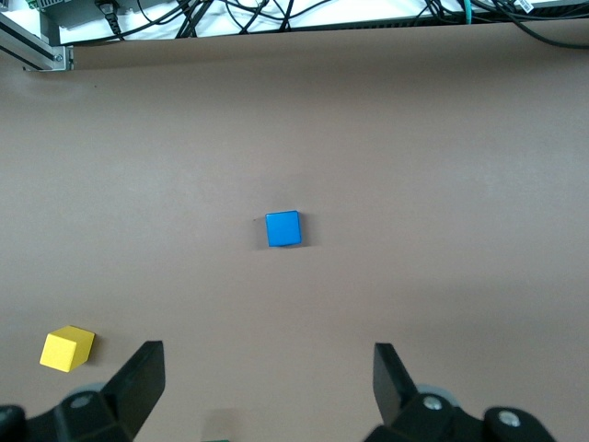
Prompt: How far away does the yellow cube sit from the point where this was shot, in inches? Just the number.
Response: 21.6

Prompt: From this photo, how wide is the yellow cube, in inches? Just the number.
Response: 2.6

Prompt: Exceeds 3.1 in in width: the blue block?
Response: no

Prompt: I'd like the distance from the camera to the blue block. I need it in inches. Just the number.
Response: 21.1

